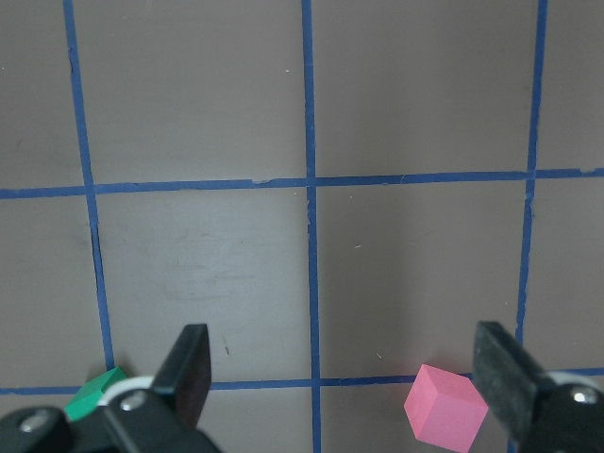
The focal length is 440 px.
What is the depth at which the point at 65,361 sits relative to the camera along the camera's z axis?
1.688ft

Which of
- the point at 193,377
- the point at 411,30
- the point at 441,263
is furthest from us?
the point at 441,263

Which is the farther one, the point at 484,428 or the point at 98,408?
the point at 484,428

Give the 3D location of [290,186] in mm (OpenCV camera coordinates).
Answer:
(-21, -42, 479)

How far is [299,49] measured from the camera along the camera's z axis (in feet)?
1.48

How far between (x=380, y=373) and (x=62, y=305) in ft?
1.23

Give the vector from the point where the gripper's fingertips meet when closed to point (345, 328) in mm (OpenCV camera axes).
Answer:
(31, 82, 353)

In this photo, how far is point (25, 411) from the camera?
0.307 ft

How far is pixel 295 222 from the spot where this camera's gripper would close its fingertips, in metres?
0.33

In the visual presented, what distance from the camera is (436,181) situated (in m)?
0.48

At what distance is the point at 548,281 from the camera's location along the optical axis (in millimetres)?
505

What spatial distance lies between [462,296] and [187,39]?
0.41 m

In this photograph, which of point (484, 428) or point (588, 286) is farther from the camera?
point (484, 428)

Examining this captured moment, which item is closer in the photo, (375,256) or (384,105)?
(384,105)

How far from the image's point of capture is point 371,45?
45.3 cm

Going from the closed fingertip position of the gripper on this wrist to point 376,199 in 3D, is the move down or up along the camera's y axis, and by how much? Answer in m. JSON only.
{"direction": "up", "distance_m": 0.067}

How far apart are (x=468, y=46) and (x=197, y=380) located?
444 millimetres

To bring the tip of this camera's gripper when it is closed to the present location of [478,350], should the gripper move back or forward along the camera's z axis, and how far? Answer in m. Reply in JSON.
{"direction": "back", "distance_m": 0.018}

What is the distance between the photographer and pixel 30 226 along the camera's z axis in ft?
1.58

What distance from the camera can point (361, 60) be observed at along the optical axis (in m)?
0.46

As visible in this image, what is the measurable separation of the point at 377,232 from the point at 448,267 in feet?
0.30

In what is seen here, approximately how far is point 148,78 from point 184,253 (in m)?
0.19

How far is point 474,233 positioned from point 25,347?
530 mm

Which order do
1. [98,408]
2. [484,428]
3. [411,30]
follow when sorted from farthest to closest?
[484,428] → [411,30] → [98,408]

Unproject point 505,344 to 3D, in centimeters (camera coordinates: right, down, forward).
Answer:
(5.5, 3.4, 12.5)

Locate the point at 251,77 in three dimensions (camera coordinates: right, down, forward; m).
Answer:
(-0.060, -0.153, 0.457)

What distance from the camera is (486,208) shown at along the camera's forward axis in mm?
487
